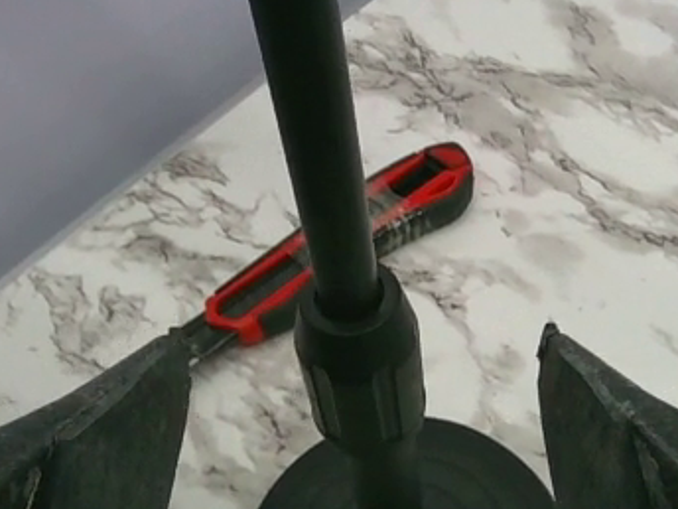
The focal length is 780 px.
How far is the point at (349, 377) from where the picture was taken?
Answer: 0.144 m.
Distance of the point at (363, 60) from the lens?
Answer: 0.451 m.
Judge whether the point at (328, 188) lies more than 0.06 m away from the camera.
Answer: Yes.
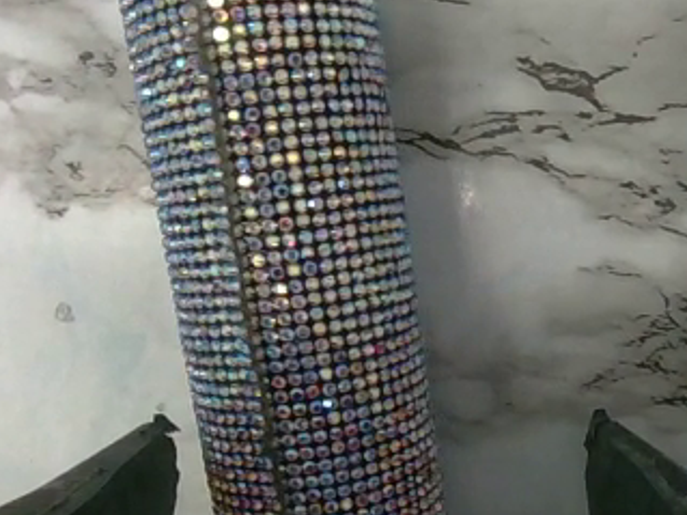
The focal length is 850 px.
How far is the point at (582, 117) from where the picture was taken?
Answer: 0.144 m.
Distance of the point at (343, 203) from the lens?
Answer: 0.127 m.
Judge whether the point at (356, 444) lies more than 0.2 m away from the camera.
Answer: No.
